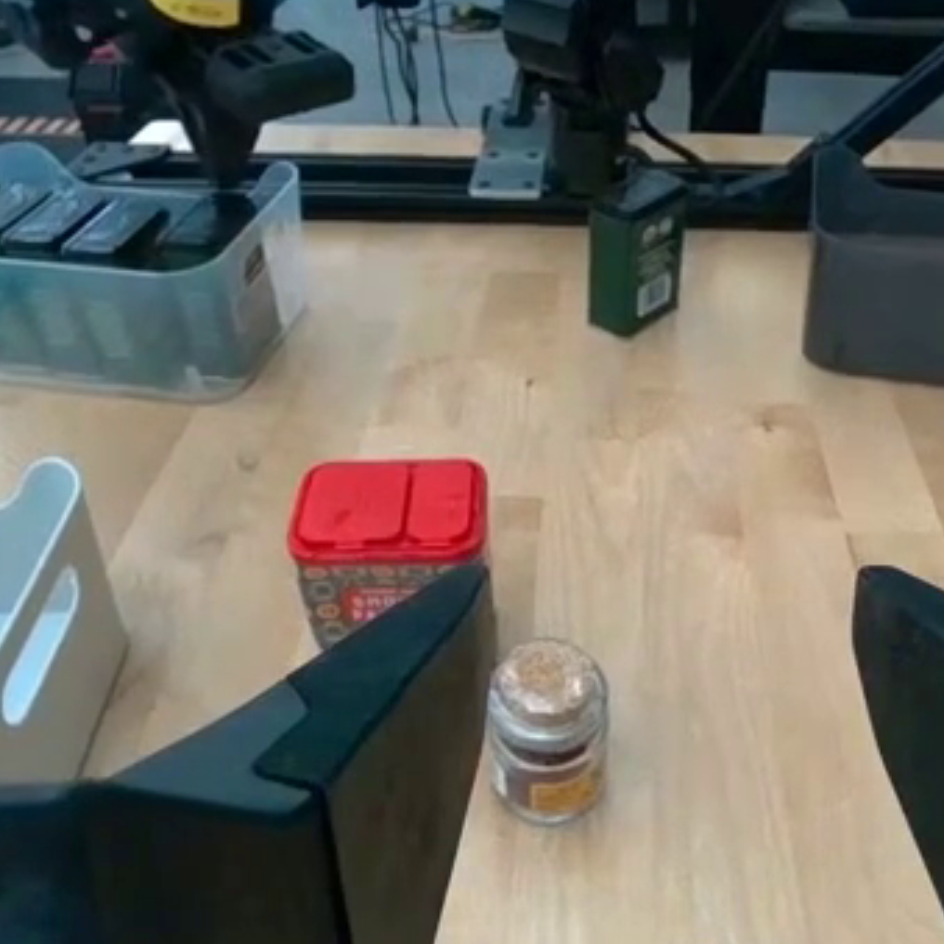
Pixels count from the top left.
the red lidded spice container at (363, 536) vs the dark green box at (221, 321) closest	The red lidded spice container
